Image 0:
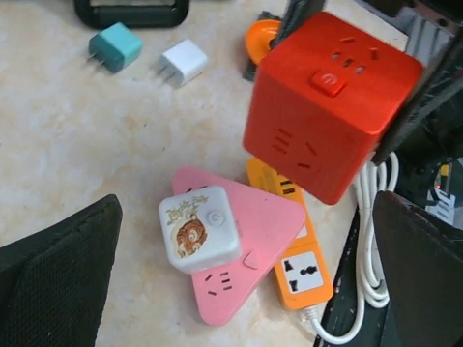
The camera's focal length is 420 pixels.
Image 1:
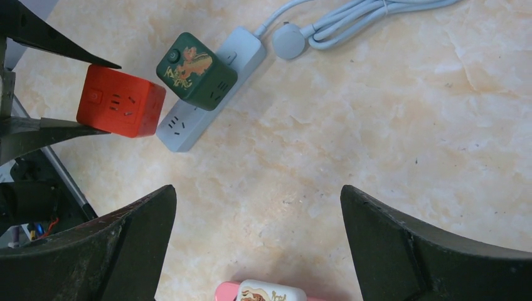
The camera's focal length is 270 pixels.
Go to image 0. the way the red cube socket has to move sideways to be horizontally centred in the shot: left.
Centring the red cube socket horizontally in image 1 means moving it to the right.
